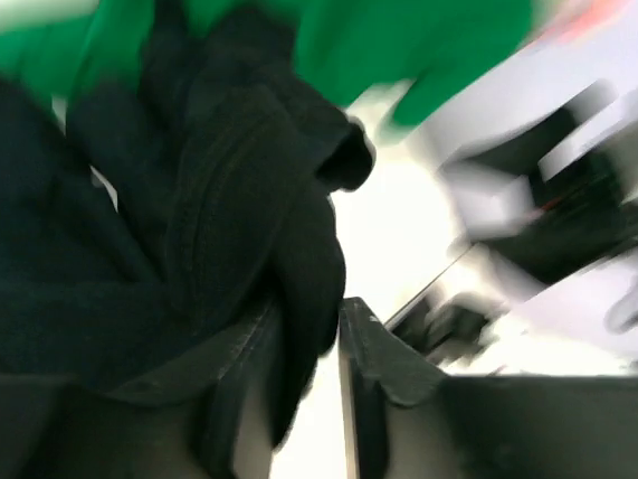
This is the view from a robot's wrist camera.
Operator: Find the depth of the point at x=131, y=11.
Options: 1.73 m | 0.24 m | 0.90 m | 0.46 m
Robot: 0.46 m
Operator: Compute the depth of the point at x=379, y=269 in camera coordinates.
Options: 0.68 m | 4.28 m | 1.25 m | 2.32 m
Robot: 0.68 m
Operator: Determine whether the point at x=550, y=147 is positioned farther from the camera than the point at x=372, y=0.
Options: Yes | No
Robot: No
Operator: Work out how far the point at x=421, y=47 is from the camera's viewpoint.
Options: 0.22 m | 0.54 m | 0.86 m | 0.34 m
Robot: 0.54 m
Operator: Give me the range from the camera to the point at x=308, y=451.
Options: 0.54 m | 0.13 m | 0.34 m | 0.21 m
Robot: 0.54 m
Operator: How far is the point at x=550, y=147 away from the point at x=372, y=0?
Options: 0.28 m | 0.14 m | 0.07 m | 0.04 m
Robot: 0.28 m
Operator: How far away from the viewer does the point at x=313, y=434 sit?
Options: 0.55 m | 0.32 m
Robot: 0.55 m
